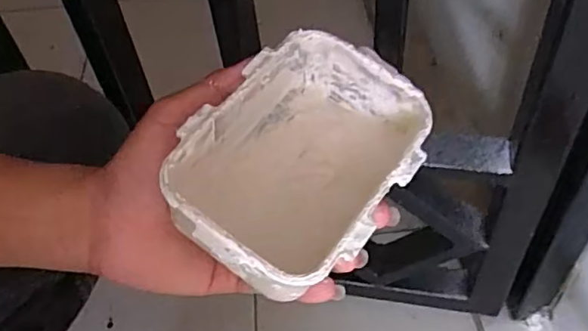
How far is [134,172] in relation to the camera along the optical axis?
0.305 metres

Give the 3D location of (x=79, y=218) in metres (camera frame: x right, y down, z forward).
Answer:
(-0.112, 0.028, 0.306)

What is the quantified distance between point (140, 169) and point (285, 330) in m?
0.452

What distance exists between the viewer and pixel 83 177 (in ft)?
1.005

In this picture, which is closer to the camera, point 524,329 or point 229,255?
point 229,255

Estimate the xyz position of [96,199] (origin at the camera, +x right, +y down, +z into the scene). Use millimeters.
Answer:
(-103, 17, 304)

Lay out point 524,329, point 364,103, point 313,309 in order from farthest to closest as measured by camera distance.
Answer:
point 313,309
point 524,329
point 364,103

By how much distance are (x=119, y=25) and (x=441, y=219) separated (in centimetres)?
33.4

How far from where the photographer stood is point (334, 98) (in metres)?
0.367

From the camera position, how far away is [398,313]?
2.295 ft

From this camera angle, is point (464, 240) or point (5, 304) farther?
point (464, 240)

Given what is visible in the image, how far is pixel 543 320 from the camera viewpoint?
2.120ft

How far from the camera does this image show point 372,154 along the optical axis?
0.342 meters

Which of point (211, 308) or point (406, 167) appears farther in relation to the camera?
point (211, 308)

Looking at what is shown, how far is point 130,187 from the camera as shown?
0.304m

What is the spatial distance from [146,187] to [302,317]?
1.477 feet

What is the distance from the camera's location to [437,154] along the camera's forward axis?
0.476 metres

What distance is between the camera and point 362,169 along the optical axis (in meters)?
0.339

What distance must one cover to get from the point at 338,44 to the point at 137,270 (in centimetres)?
16.9

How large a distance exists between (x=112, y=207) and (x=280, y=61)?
12.1 cm

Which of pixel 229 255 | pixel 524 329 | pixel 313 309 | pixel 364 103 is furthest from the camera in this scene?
pixel 313 309

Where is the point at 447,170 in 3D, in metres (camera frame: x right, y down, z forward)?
(0.125, 0.004, 0.472)

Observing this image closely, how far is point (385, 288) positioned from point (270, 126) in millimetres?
362
